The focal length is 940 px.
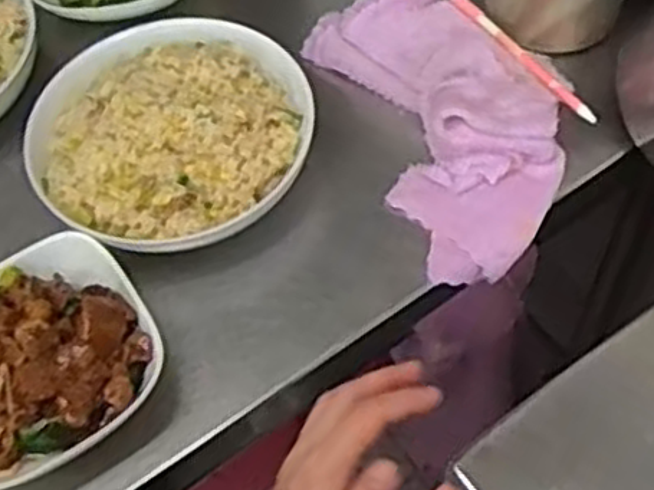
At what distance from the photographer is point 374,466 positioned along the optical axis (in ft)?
1.511

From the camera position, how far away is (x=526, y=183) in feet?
2.187

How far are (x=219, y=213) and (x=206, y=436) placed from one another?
0.151 meters

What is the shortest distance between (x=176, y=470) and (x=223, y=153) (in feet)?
0.697

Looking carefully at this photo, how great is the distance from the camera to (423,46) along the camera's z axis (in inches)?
28.46

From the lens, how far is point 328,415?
1.691 feet

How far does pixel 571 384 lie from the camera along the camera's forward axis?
0.591 m

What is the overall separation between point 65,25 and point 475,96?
34.6 cm

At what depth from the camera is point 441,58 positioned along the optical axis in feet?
2.347

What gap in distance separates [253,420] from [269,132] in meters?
0.199

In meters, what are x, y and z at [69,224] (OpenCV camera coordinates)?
(-0.175, -0.015, 0.644)

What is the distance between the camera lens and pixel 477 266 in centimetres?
64.9

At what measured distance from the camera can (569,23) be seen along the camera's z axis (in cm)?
72.8

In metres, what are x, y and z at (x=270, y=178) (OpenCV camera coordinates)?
(-0.039, -0.047, 0.660)

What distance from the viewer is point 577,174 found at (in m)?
0.683

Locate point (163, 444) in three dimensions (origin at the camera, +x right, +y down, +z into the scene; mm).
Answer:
(-100, 122, 590)

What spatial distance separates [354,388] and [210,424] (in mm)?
113
